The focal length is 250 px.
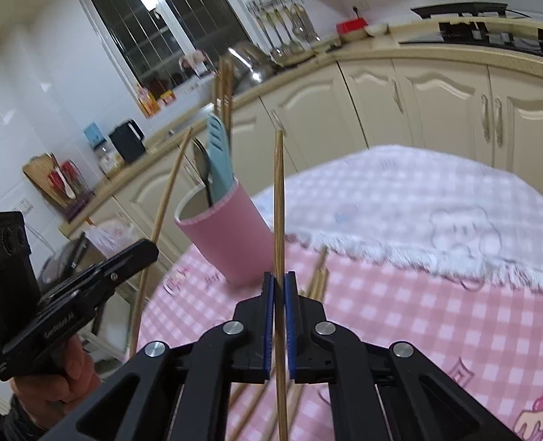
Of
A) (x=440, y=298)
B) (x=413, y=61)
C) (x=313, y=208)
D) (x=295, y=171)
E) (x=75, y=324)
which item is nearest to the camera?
(x=75, y=324)

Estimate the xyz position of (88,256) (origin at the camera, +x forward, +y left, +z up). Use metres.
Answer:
(0.739, 0.674, -0.133)

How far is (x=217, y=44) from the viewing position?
136.0 centimetres

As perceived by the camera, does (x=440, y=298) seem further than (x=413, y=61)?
No

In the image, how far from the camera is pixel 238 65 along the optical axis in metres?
1.138

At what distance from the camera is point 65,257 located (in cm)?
66.6

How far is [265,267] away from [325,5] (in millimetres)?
1876

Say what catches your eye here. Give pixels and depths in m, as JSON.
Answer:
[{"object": "dark metal utensil", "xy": [203, 165], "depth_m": 0.245}, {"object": "white fringed cloth", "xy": [420, 218], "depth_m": 0.232}]

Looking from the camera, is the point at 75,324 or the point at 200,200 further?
the point at 200,200

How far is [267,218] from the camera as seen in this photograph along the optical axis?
367mm

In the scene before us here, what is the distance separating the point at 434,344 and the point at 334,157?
4.028ft

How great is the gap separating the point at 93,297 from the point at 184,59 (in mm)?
1404

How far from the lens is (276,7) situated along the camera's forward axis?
1.211 meters

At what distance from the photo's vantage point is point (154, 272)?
1324 mm

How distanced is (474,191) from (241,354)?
0.286 meters

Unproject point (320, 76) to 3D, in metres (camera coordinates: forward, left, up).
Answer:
(1.030, -0.227, 0.679)

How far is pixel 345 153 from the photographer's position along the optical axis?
128.1 centimetres

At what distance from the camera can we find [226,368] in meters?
0.062
